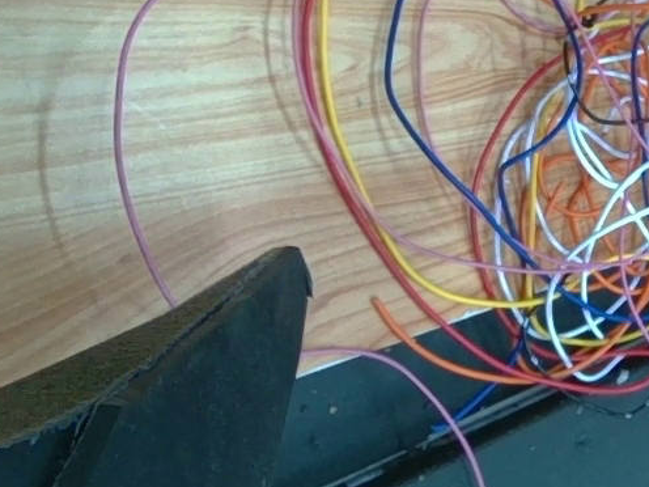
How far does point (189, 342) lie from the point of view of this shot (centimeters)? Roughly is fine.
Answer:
about 11cm
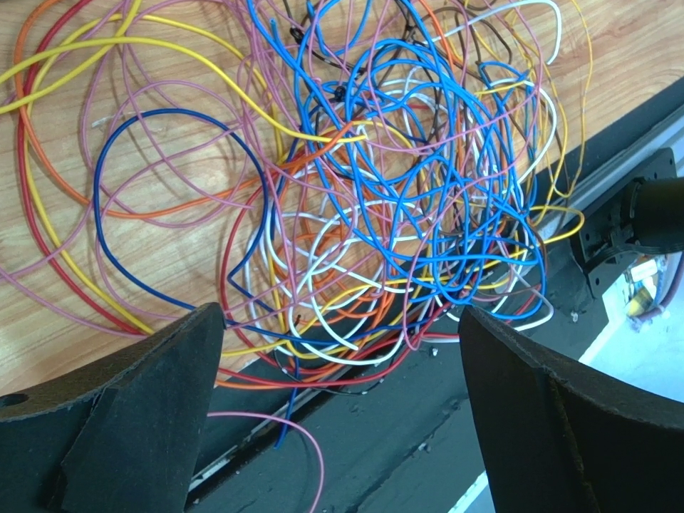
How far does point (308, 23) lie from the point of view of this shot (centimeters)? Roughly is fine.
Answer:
about 23cm
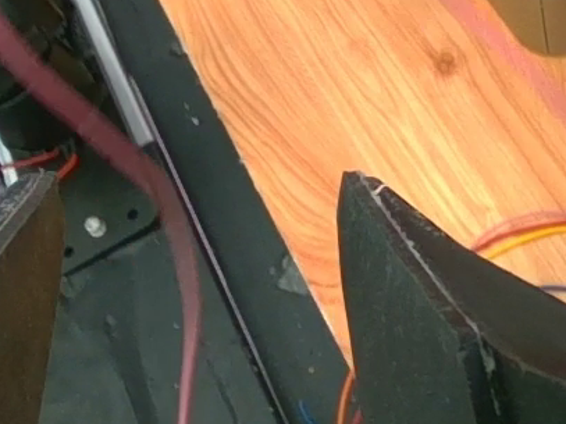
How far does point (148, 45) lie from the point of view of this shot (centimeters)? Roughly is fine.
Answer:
about 54cm
